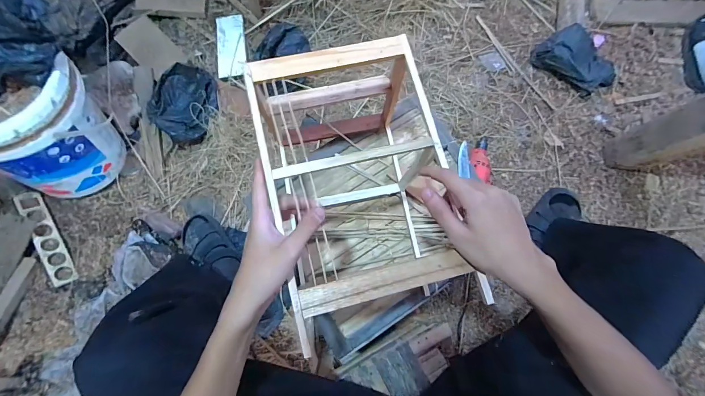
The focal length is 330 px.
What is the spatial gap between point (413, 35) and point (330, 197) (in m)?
0.775

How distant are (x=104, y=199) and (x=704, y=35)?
195.4cm

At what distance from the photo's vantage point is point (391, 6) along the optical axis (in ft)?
3.533

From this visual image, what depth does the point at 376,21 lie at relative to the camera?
3.563 feet

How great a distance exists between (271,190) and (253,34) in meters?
0.929

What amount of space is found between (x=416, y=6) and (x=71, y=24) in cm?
110.6

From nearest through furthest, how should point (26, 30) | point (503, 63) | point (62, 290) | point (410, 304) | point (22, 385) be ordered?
point (410, 304) → point (26, 30) → point (22, 385) → point (62, 290) → point (503, 63)

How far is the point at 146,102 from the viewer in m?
0.987

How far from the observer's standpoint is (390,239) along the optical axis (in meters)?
0.597

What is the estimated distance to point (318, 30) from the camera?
110.2cm

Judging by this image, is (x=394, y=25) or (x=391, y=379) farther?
(x=394, y=25)

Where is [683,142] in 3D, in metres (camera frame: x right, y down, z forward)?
(0.733, -0.122, 0.722)

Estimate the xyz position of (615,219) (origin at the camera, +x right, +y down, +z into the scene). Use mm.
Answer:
(744, 60, 924)

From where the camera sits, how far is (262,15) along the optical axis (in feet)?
3.611

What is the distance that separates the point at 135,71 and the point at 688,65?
1768mm

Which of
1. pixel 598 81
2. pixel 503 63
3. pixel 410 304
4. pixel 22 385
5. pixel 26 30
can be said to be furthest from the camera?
pixel 503 63

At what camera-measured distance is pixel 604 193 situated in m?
0.945

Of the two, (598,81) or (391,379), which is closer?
(391,379)

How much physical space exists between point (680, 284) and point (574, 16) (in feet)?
3.214

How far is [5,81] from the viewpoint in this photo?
64.6 cm

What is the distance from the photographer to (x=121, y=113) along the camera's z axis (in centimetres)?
95.6

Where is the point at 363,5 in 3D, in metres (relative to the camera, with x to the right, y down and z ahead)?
(0.035, -0.635, 1.075)

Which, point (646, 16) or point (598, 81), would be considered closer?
point (598, 81)
